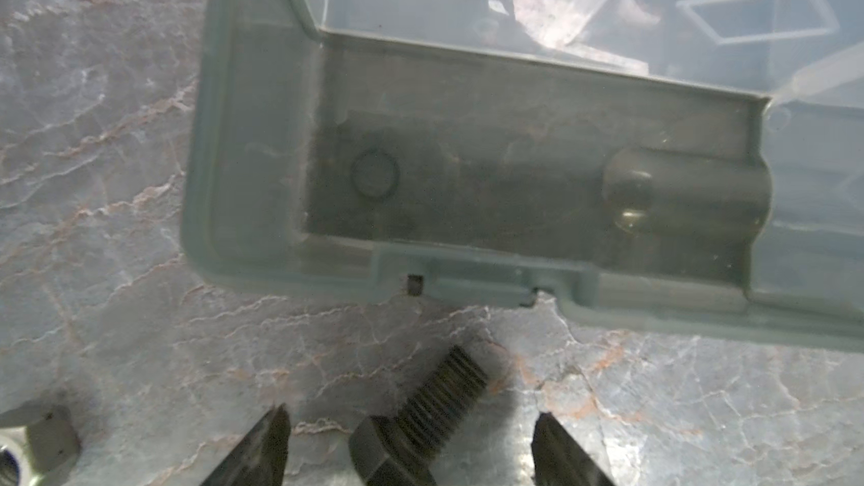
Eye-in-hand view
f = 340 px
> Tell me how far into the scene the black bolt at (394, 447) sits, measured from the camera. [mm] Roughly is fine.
about 88 mm
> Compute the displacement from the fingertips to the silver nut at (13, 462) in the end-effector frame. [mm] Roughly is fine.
left 113 mm, down 11 mm, back 0 mm
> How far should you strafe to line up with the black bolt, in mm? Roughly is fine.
left 3 mm
